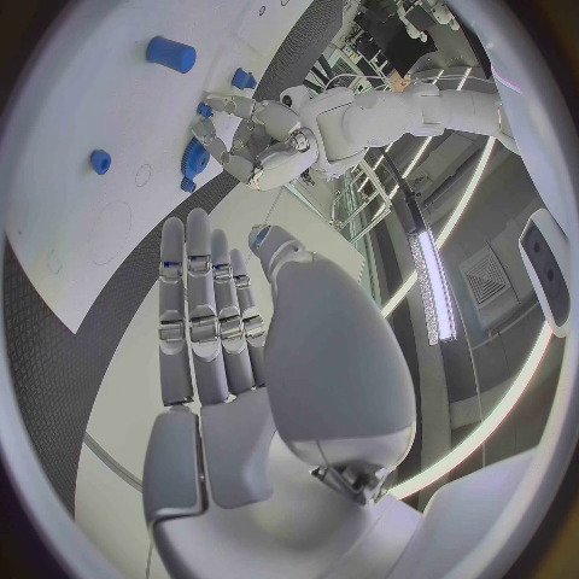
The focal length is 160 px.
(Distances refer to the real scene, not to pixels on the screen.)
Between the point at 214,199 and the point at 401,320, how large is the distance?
2421mm

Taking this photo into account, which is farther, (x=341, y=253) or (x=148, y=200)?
(x=341, y=253)

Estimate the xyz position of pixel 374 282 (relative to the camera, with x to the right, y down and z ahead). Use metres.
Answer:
(1.451, -0.072, 2.378)

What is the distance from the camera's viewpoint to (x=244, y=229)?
108.8 centimetres

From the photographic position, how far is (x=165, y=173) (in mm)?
164

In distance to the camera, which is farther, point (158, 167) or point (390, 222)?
point (390, 222)

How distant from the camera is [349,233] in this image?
2750mm

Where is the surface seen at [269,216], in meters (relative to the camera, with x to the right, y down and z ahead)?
(-0.111, -0.438, 1.187)

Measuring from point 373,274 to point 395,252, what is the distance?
1.905ft

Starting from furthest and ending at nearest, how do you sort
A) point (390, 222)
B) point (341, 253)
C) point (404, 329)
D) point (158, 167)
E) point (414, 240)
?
point (390, 222) > point (404, 329) > point (341, 253) > point (414, 240) > point (158, 167)

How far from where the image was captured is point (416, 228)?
1.692ft

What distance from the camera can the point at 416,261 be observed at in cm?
53.8

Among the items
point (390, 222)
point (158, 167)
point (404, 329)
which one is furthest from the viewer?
point (390, 222)

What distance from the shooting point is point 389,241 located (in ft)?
8.512

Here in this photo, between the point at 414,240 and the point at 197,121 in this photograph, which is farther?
the point at 414,240

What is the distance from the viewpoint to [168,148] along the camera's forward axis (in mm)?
142

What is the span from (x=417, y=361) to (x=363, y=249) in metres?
1.838

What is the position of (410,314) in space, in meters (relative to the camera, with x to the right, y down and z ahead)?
(1.735, 0.283, 1.825)

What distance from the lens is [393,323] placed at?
6.408ft

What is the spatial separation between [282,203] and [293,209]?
96 millimetres

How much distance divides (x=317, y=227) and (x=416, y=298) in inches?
63.32

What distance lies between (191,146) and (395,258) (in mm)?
3038

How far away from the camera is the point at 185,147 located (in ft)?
0.559
